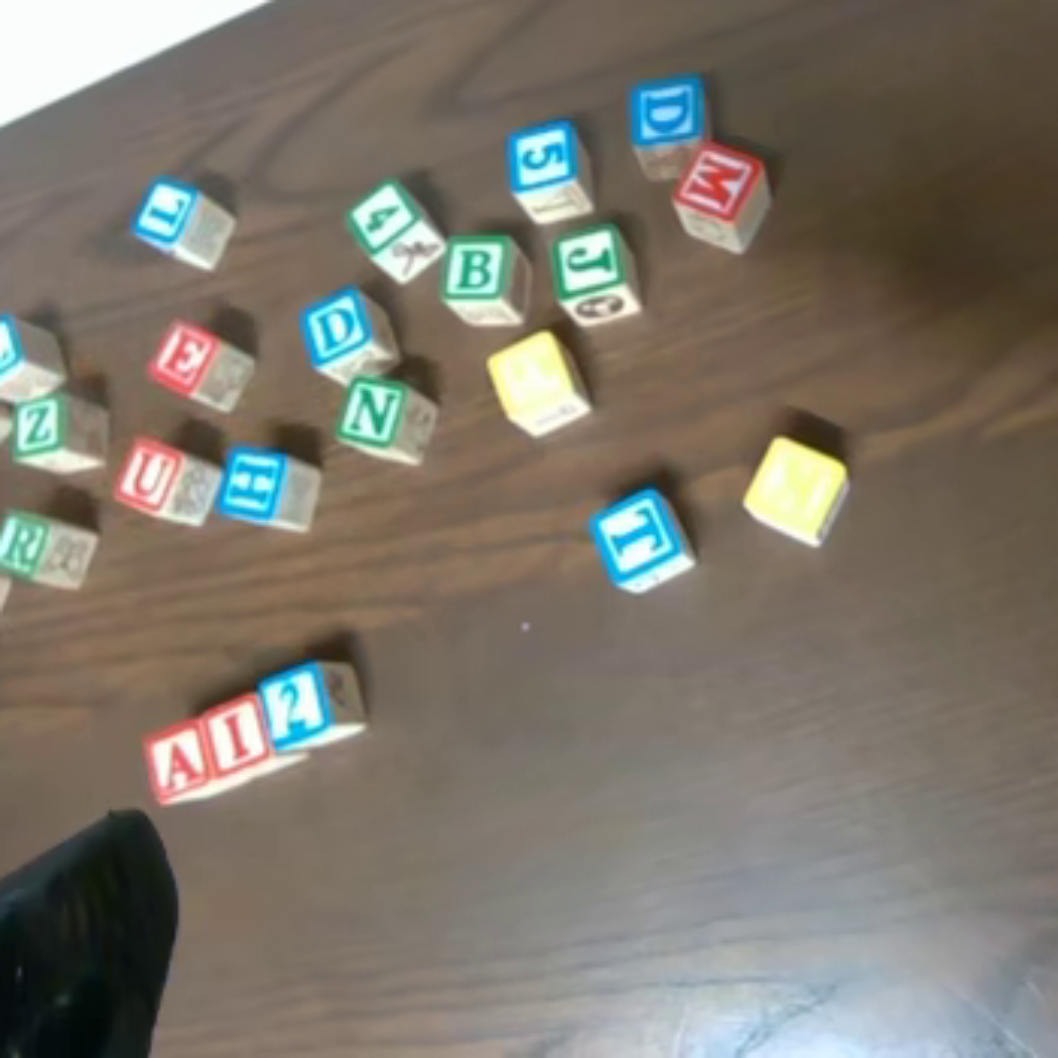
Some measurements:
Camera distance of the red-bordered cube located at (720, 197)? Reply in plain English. 40.4 centimetres.
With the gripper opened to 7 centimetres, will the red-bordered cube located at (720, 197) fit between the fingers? Yep
